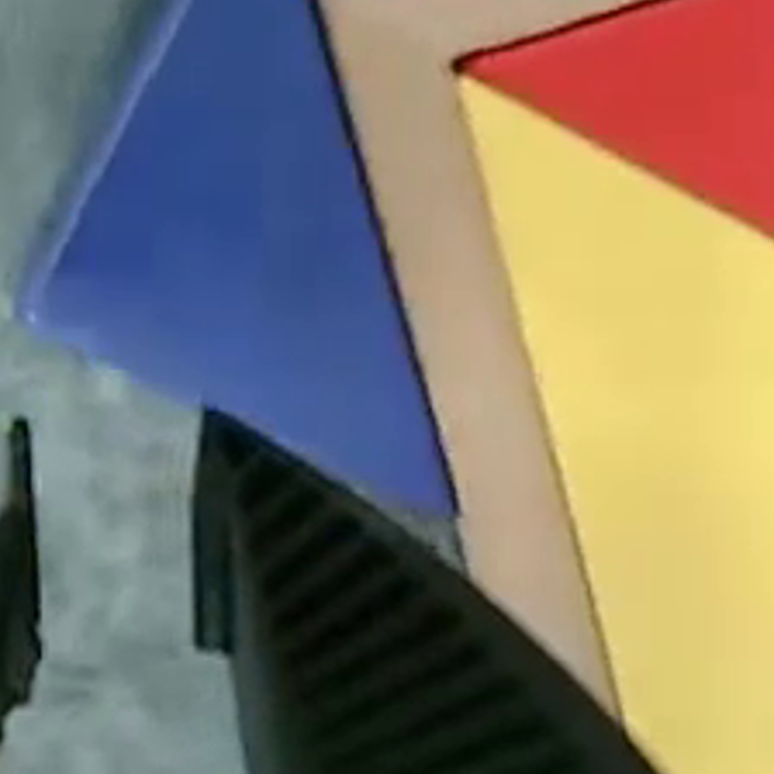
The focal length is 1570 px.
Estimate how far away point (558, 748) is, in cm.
9.2
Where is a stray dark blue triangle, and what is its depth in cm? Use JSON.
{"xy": [226, 191], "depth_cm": 14.0}
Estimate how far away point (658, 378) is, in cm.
14.7
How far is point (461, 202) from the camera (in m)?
0.143
